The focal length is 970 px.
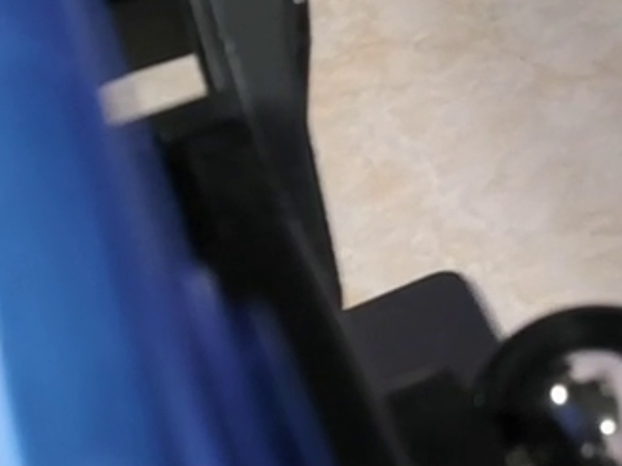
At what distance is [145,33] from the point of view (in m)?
0.175

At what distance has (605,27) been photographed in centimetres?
48.6

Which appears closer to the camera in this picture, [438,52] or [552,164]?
[552,164]

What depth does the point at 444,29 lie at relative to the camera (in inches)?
20.88

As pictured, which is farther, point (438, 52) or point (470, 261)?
point (438, 52)

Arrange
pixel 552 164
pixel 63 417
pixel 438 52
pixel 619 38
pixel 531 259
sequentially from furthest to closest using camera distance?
pixel 438 52
pixel 619 38
pixel 552 164
pixel 531 259
pixel 63 417

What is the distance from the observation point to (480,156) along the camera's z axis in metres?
0.447

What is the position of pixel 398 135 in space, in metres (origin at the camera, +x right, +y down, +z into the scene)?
(0.043, -0.048, 0.478)

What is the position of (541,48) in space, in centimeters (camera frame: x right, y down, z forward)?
(11.9, -9.7, 49.1)

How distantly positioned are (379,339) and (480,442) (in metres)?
0.290

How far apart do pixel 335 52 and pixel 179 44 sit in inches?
14.84

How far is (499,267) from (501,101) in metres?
0.110

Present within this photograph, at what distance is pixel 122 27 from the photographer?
0.171 meters

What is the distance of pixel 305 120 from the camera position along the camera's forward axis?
0.120 meters

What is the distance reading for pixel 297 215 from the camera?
4.55 inches

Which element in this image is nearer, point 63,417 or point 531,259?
point 63,417

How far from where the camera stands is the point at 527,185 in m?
0.425

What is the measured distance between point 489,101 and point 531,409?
0.379m

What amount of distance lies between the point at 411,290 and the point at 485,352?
4.7cm

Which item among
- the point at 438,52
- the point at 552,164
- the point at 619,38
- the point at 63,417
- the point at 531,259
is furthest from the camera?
the point at 438,52

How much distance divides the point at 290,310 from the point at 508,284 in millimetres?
321

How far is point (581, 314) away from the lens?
4.65 inches

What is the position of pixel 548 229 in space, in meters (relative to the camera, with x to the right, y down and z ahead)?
(0.100, -0.002, 0.402)
